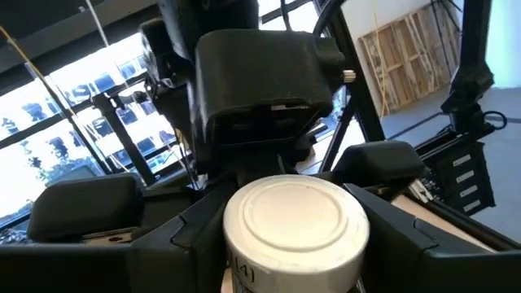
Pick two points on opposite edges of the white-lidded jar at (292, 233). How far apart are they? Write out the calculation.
True size ≈ 4.2 cm
Edge pixels: (224, 233), (369, 233)
Size in the image = 369 - 224 = 145 px
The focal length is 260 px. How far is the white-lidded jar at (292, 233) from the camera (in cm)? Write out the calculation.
Depth = focal length · true size / size in the image = 260 · 4.2 / 145 = 7.5 cm
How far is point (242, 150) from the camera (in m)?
0.13
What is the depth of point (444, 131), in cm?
68.2
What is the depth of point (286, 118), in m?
0.11
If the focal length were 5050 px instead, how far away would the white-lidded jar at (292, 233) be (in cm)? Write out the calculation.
Depth = focal length · true size / size in the image = 5050 · 4.2 / 145 = 146.3 cm
